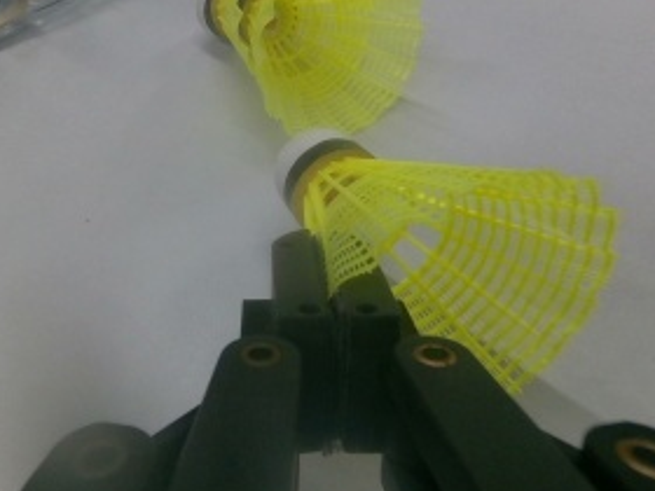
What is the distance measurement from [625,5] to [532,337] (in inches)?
6.95

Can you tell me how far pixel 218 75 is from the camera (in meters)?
0.22

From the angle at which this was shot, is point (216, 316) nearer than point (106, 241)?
Yes

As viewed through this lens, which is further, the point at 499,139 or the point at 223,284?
the point at 499,139

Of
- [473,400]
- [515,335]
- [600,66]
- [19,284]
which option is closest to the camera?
[473,400]

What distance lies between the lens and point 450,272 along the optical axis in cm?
13.4

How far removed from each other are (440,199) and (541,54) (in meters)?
0.12

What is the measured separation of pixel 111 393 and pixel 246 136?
0.11 m

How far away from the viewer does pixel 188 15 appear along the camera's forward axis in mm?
258

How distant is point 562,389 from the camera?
12.9 cm

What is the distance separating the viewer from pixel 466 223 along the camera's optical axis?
5.17 inches

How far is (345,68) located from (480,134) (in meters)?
0.06

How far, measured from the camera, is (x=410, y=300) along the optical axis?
137 millimetres

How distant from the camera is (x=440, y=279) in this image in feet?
0.45

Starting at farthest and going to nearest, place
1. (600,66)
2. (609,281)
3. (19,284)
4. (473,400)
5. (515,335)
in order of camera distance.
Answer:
(600,66) → (19,284) → (609,281) → (515,335) → (473,400)

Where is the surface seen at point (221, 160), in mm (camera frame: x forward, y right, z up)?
(192, -41, 33)

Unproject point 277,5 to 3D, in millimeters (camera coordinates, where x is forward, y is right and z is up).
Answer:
(200, -20, 96)

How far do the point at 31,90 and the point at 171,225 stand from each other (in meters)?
0.13

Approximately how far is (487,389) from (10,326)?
15.3cm

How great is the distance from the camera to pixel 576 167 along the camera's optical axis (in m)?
0.17

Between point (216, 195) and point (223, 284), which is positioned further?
point (216, 195)

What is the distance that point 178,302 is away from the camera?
15.6 cm

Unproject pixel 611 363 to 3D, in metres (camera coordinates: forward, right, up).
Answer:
(0.135, 0.070, -0.029)
